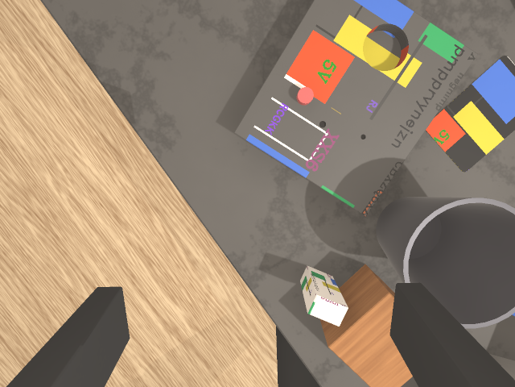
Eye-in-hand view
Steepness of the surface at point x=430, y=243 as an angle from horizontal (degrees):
1
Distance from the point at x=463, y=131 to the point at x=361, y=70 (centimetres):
11
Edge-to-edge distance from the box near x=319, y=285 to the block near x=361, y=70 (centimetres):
6
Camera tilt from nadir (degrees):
8
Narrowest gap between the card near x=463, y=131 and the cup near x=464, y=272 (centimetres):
4
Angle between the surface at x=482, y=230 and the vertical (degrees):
8
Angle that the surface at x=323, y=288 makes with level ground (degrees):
90
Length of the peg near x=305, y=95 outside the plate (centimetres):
1
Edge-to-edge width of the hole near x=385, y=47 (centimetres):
3
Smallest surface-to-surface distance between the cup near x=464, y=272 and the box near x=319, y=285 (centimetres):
4
